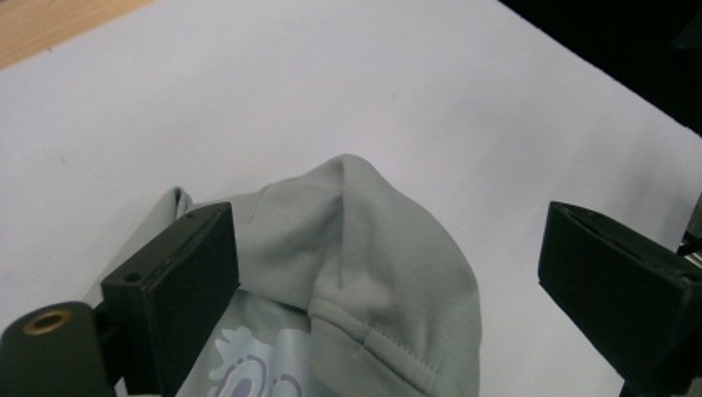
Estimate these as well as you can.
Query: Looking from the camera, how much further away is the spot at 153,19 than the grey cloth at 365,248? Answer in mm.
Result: 89 mm
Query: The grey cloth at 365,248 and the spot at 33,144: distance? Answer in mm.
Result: 245 mm
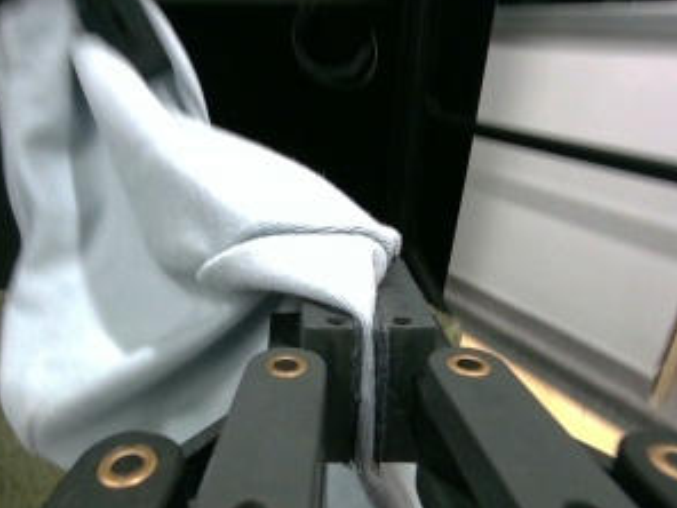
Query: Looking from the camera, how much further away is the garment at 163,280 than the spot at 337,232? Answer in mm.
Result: 53 mm
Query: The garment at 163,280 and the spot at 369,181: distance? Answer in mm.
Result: 1485 mm
